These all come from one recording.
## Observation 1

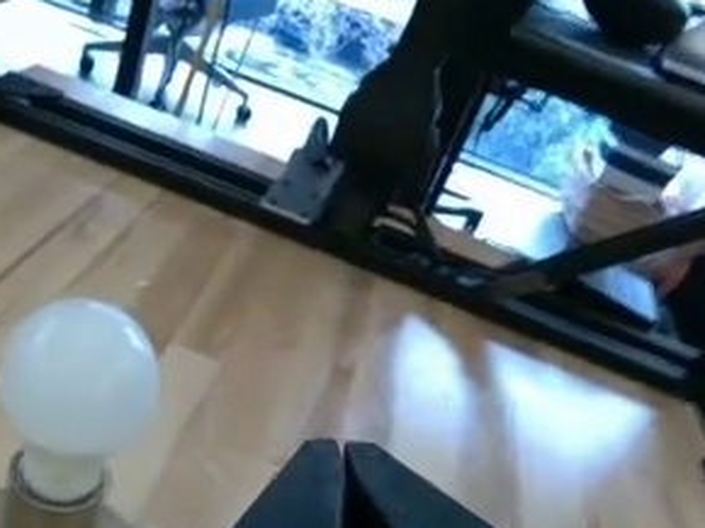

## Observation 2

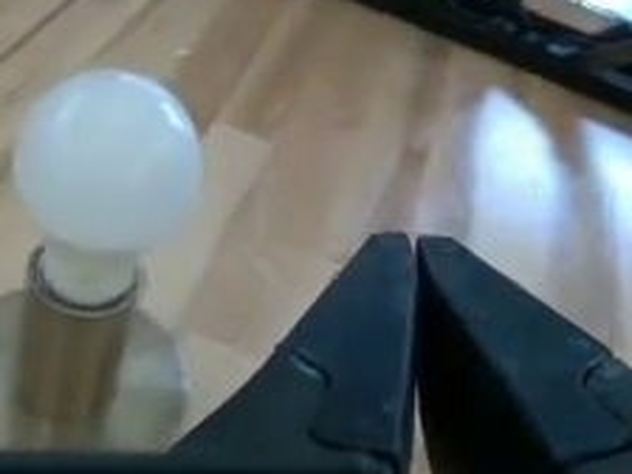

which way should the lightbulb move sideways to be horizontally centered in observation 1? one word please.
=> right
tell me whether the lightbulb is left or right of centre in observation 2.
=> left
